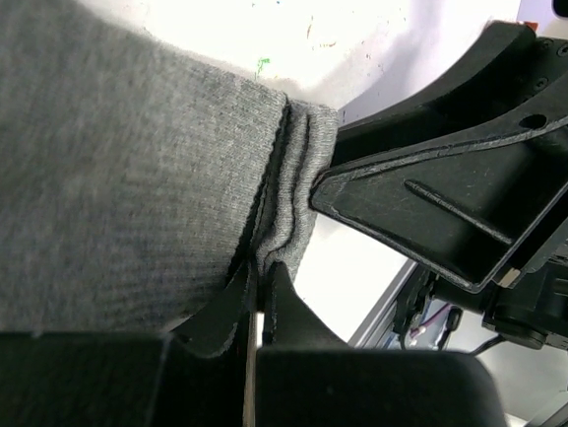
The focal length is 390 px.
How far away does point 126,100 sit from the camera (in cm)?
9.4

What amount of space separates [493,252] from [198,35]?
0.425 feet

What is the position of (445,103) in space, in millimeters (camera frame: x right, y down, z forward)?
(69, -47, 165)

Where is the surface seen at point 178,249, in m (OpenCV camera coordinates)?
(-0.033, 0.012, 0.121)

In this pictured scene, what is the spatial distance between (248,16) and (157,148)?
2.04 inches

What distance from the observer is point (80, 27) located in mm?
81

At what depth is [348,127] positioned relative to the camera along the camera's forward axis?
0.16 m

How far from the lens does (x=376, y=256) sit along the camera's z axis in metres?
0.29

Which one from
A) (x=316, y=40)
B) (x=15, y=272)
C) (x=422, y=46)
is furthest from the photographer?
(x=422, y=46)

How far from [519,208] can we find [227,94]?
114 millimetres

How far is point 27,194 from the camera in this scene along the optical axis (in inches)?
3.22

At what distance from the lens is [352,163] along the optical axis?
5.13 inches

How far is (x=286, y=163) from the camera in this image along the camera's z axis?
0.14m

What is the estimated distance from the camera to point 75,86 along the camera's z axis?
3.28 inches

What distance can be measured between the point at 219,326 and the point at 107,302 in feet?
0.14

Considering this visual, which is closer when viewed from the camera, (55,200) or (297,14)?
(55,200)

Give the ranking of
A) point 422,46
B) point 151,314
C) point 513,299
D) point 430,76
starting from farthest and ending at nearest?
point 513,299 > point 430,76 > point 422,46 > point 151,314

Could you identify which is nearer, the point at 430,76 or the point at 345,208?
the point at 345,208

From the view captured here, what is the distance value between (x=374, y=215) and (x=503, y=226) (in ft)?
0.17

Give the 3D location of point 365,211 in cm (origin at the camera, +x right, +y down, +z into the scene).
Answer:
(2.9, -0.1, 13.7)

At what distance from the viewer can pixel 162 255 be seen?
0.12 metres

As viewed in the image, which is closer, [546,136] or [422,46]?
[546,136]

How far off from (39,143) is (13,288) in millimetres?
33
